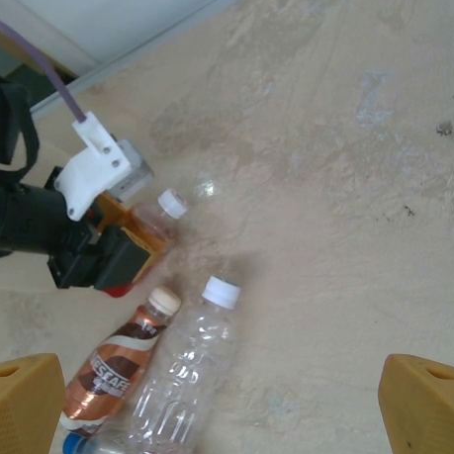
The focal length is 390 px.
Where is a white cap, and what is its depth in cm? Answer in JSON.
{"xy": [222, 293], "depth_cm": 34.0}
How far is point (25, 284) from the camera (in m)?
0.503
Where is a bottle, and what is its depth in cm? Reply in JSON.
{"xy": [98, 390], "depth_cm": 37.9}
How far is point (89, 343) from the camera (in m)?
0.482
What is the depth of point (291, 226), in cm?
36.7
